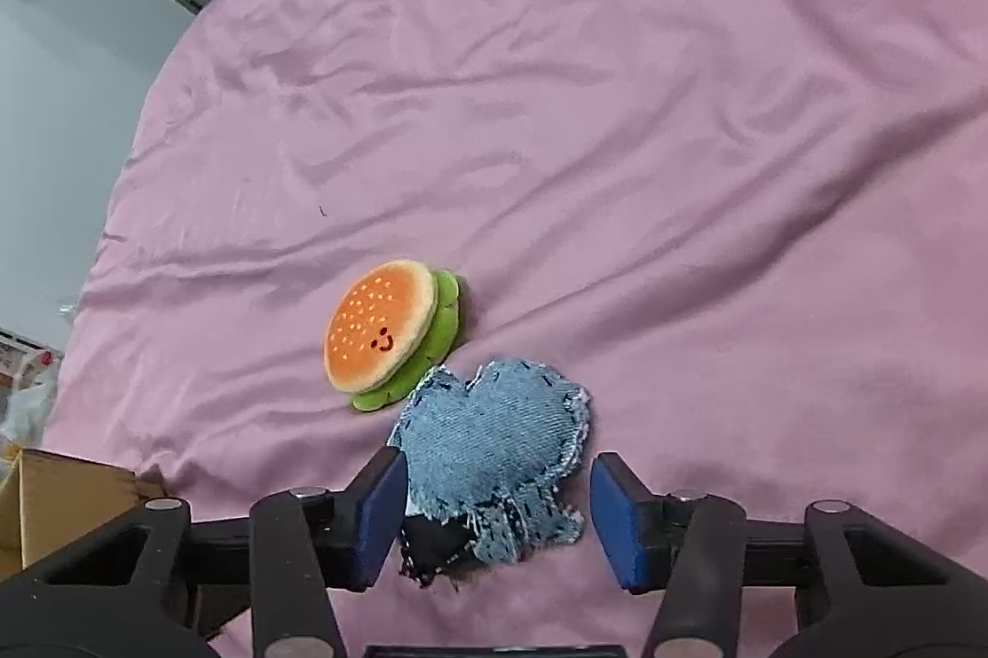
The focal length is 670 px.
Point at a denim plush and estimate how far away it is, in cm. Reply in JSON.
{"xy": [488, 446], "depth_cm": 19.6}
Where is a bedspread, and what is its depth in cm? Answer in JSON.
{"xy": [725, 86], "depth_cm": 22.1}
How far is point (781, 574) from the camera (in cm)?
8.7
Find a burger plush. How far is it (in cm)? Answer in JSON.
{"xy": [395, 325], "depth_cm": 24.0}
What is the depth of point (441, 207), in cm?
28.6
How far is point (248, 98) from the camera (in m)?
0.429
